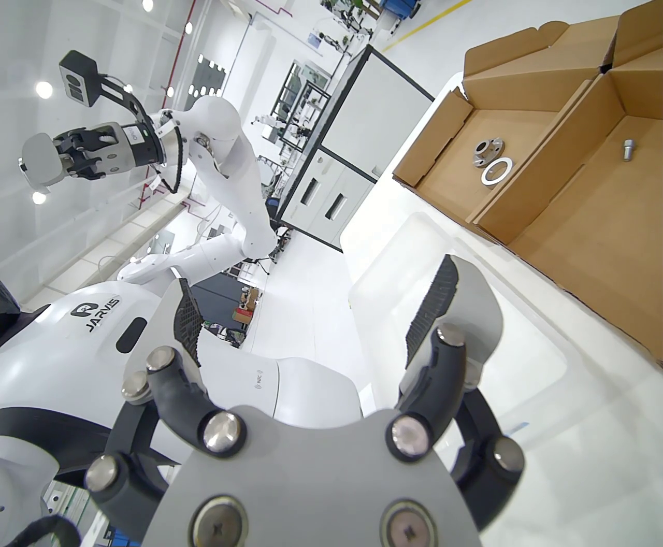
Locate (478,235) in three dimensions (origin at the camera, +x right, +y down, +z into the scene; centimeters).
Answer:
(24.6, -4.4, 36.5)

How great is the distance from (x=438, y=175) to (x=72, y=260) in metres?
6.816

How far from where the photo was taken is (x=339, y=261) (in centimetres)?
282.8

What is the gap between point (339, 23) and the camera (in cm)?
454.0

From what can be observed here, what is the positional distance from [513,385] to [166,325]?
13.18 inches

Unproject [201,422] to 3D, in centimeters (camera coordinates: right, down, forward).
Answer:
(-2.8, 3.9, 6.0)

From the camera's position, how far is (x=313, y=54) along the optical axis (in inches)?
204.22

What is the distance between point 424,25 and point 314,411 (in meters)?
4.612

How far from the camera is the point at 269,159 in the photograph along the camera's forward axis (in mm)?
5461

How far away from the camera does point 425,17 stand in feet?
10.314

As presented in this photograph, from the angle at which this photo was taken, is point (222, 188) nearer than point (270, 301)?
Yes

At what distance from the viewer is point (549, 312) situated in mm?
253

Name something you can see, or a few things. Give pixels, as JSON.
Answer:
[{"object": "bolt", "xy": [627, 148]}]

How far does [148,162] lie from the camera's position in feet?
1.167

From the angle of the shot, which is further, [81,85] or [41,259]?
[41,259]

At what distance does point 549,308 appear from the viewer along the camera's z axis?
0.254m

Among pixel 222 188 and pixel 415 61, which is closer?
pixel 222 188

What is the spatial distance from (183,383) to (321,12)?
6859mm
